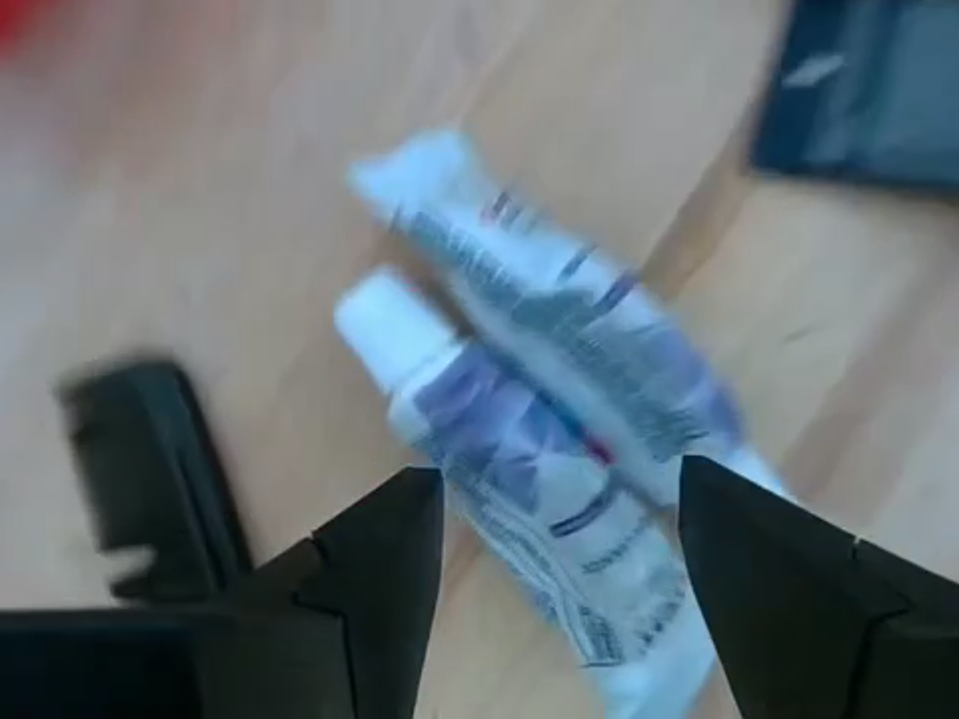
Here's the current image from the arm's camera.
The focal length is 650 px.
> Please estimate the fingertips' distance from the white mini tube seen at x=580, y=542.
Roughly 0.014 meters.
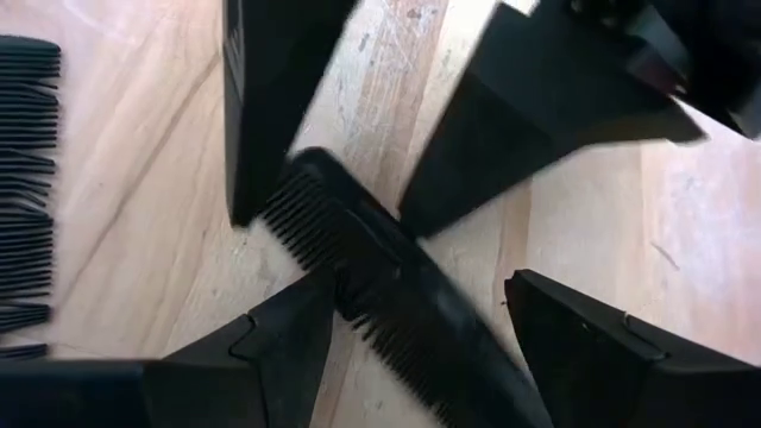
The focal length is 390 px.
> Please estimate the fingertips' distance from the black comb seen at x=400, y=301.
Roughly 0.013 meters.
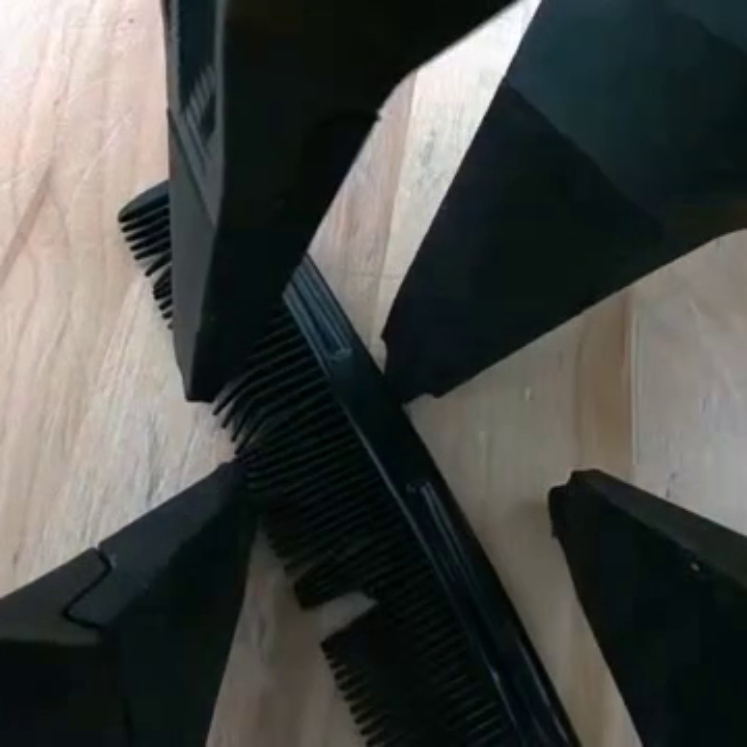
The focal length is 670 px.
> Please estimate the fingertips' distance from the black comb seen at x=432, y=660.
Roughly 0.027 meters.
